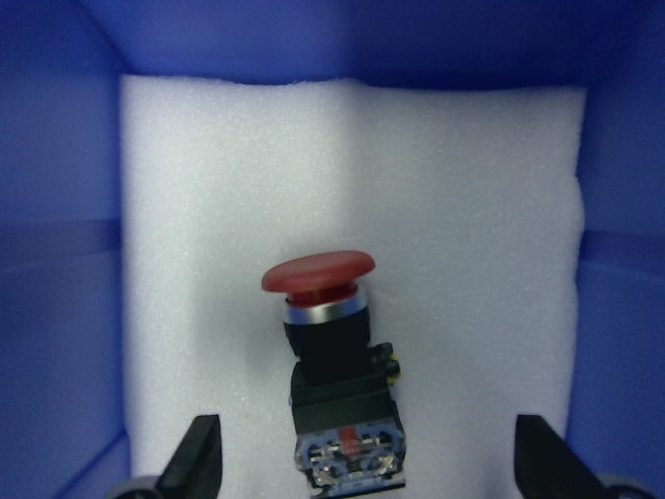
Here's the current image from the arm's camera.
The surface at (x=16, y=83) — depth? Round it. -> 0.13 meters
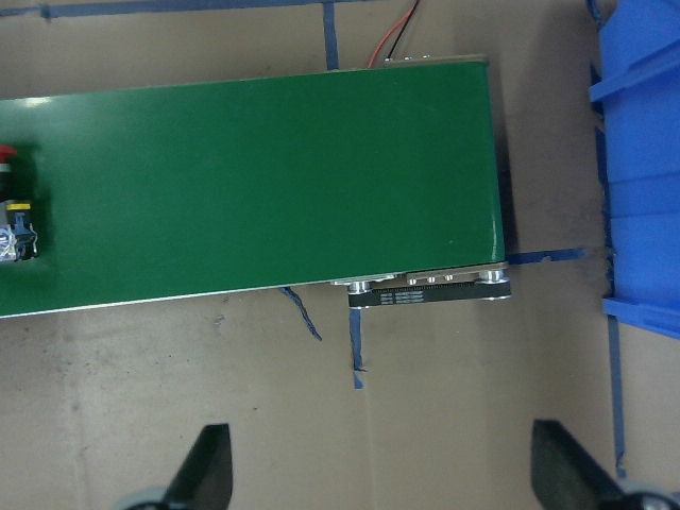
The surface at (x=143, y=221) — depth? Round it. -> 0.35 meters
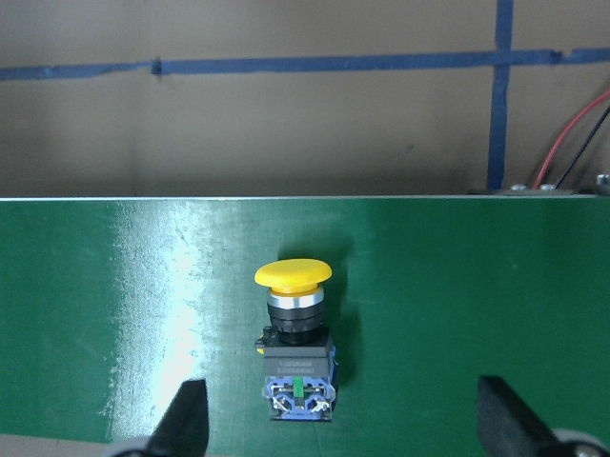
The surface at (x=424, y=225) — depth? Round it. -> 0.23 meters
